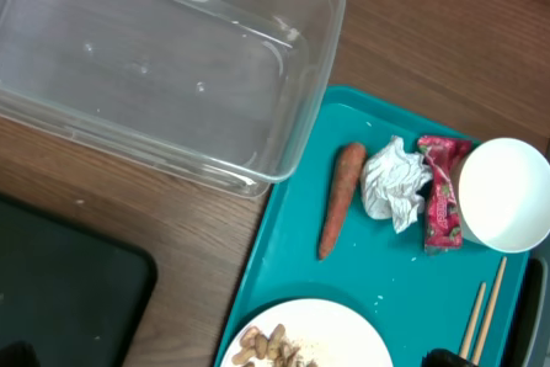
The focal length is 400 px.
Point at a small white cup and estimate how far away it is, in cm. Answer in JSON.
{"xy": [505, 182], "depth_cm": 43.2}
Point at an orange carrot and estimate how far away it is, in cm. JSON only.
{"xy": [351, 158], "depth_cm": 41.0}
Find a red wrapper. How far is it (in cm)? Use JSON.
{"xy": [444, 149], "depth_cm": 42.6}
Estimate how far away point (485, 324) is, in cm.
44.9
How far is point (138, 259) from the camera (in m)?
0.398
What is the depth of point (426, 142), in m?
0.434
